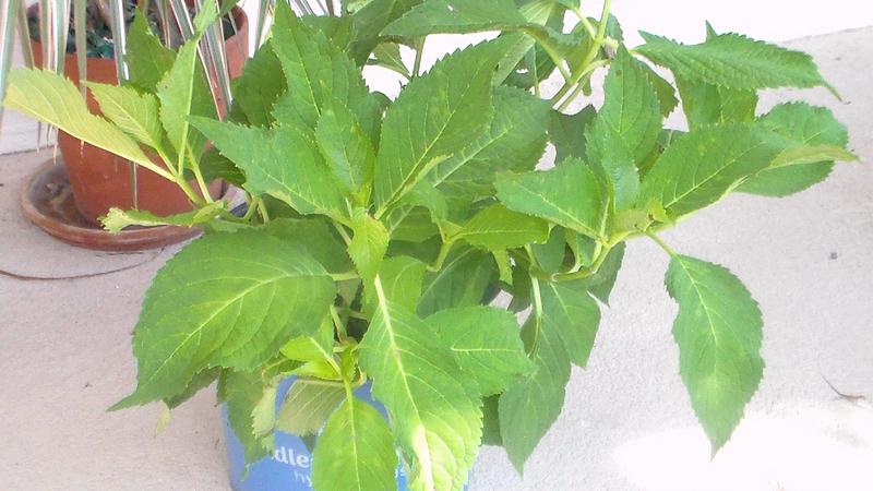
Is the green leaf @ (224, 309) farther from the camera than the terracotta saucer, or is it the other way around?
Answer:
The terracotta saucer.
Is the surface at (630, 93) more remote from the camera than the surface at (607, 399)?
Answer:
No.
Out of the surface at (103, 306) and the surface at (392, 158), which is closer in?
Answer:
The surface at (392, 158).
